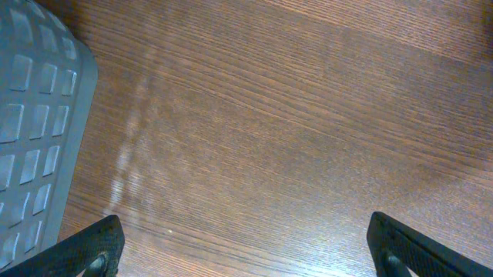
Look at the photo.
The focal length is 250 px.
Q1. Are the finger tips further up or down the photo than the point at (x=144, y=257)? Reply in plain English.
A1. In the photo, the finger tips appear further up.

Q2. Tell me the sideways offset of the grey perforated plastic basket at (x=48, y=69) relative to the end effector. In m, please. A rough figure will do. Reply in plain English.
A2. Laterally, the grey perforated plastic basket lies away from the gripper tips by 0.15 metres left.

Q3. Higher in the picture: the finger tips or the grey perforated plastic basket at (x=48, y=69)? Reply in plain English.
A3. In the picture, the grey perforated plastic basket at (x=48, y=69) appears higher than the finger tips.

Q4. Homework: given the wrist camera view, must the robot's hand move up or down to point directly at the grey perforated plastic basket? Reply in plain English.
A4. In the wrist camera frame, the gripper points at the grey perforated plastic basket by going up.

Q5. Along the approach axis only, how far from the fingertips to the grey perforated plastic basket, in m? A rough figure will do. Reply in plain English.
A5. The grey perforated plastic basket lies ahead of the gripper tips, along the gripper axis, by 0.12 metres.

